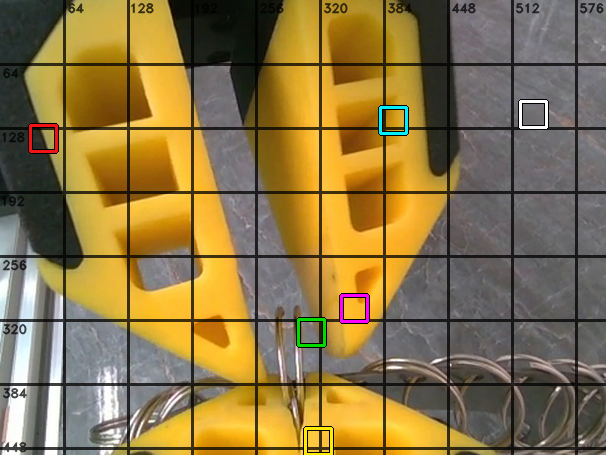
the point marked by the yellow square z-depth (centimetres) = 6.7
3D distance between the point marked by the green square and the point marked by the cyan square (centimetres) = 22.2
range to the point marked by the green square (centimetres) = 28.8
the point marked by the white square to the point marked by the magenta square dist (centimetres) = 37.8
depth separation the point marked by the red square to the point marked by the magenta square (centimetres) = 2.0
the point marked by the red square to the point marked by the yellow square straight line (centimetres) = 5.5
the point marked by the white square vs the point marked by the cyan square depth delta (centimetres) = 31.6
